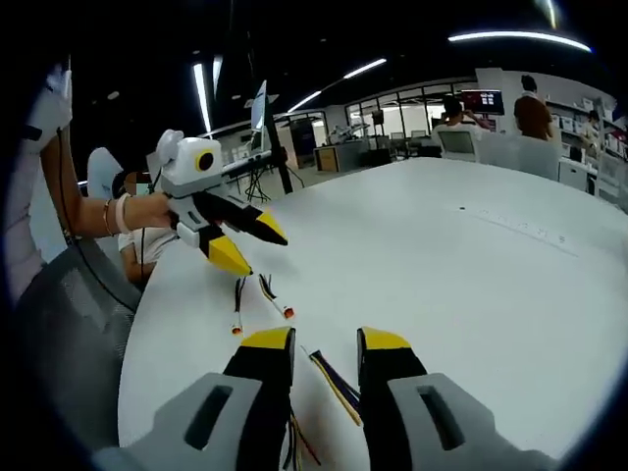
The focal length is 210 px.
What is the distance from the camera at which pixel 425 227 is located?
29.7 cm

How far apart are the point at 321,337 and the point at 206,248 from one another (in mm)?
145

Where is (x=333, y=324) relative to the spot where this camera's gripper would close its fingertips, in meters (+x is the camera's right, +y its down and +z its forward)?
(0.000, 0.021, 0.049)

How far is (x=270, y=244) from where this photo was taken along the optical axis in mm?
355

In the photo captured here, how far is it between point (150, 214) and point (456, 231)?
44.2cm

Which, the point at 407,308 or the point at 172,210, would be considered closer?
the point at 407,308

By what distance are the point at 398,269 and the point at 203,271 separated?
306 mm

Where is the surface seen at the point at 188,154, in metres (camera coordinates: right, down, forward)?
(-0.149, -0.097, 0.186)

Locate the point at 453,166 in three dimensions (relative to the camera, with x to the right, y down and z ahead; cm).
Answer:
(53.3, -29.6, 67.1)

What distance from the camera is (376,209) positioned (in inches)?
15.75

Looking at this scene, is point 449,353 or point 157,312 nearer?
point 449,353

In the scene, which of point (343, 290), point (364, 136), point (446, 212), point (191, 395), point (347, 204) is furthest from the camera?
point (364, 136)

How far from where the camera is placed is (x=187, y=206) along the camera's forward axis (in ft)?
0.683

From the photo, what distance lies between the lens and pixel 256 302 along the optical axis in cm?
22.4

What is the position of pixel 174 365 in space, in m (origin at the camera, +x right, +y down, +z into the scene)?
(-0.151, 0.130, 0.145)

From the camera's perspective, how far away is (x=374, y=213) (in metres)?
0.386

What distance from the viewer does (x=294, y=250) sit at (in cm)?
31.9

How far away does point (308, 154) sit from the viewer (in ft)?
18.973

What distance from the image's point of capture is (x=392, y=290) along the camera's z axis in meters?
0.196

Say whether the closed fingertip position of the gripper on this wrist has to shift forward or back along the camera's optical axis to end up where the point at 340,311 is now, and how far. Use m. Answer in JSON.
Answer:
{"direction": "forward", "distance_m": 0.061}

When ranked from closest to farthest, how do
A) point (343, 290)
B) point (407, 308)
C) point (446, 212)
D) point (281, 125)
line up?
point (407, 308)
point (343, 290)
point (446, 212)
point (281, 125)

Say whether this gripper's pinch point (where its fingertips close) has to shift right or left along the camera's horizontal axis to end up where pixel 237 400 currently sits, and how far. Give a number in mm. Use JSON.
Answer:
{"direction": "left", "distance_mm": 38}

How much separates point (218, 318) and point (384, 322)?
17.9 cm

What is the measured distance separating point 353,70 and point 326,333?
18.188 feet

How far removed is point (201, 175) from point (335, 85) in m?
6.271

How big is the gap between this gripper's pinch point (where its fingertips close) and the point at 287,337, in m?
0.042

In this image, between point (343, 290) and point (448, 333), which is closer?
point (448, 333)
